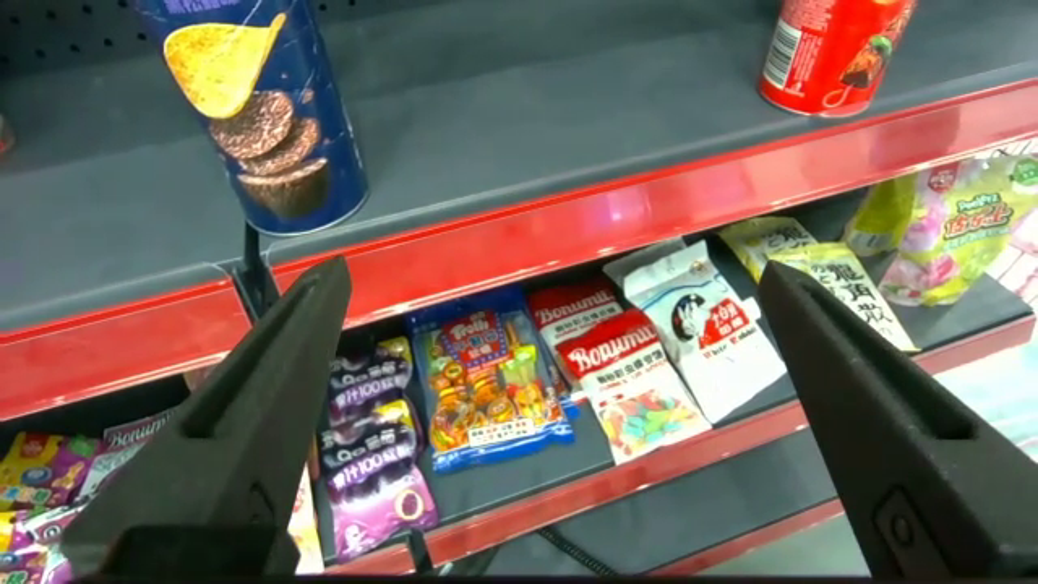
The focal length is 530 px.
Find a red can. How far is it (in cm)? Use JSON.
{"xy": [837, 34], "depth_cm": 28.7}
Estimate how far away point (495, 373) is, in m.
0.65
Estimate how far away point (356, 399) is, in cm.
65.1
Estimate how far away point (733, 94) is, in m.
0.34
